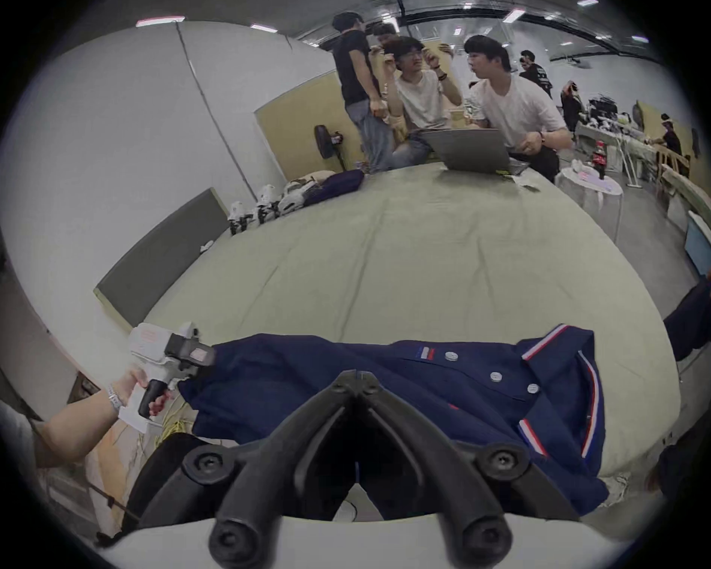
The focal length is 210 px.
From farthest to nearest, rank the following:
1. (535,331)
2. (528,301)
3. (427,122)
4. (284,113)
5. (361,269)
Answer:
1. (284,113)
2. (427,122)
3. (361,269)
4. (528,301)
5. (535,331)

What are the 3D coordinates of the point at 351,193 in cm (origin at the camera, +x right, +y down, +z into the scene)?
(-1.6, -40.8, 89.9)

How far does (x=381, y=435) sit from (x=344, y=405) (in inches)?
0.76

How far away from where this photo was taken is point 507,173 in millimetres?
564

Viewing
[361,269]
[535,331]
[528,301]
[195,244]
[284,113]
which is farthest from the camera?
[284,113]

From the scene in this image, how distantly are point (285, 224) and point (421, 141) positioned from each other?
1048 mm

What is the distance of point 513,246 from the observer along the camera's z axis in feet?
1.098

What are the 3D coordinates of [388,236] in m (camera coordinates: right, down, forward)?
(0.079, -0.115, 0.499)

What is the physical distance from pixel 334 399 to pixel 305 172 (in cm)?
245.9

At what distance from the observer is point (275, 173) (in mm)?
2110

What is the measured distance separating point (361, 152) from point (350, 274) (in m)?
1.875

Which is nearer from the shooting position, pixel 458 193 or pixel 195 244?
pixel 458 193

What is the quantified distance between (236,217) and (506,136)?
172.8cm

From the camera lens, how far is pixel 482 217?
43.7cm

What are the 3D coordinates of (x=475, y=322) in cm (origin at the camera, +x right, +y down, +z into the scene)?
(16.5, 5.3, 26.3)

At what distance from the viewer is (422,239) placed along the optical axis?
44.7cm

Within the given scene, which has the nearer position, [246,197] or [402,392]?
[402,392]

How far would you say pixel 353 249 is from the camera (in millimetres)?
514

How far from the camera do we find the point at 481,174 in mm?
642

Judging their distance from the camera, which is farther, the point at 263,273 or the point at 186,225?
the point at 186,225

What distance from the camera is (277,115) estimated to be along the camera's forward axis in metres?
1.671

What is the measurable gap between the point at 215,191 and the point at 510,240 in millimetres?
1930

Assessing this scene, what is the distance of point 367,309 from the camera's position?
35.3cm
